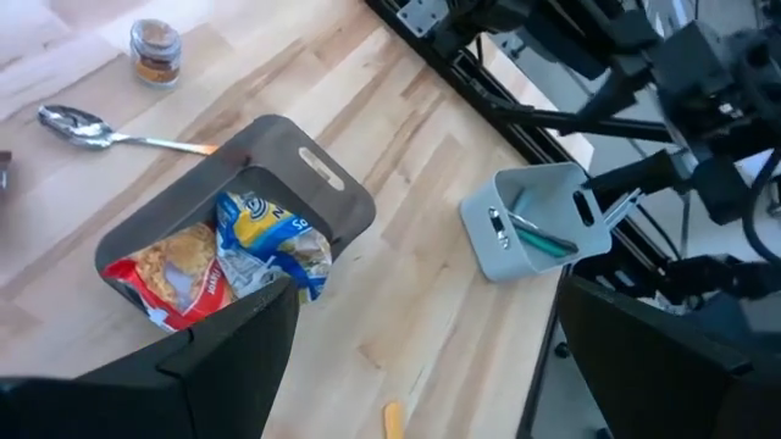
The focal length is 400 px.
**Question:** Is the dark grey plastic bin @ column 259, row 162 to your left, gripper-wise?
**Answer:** Yep.

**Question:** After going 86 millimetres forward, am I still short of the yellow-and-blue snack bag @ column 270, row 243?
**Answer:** Yep.

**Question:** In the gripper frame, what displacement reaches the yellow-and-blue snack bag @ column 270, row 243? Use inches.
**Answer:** Go 4.0 inches left, 2.3 inches down and 6.8 inches forward.

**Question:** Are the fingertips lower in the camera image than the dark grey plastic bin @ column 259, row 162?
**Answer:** Yep.

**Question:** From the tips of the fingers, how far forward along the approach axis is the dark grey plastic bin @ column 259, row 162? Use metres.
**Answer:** 0.312 metres forward.

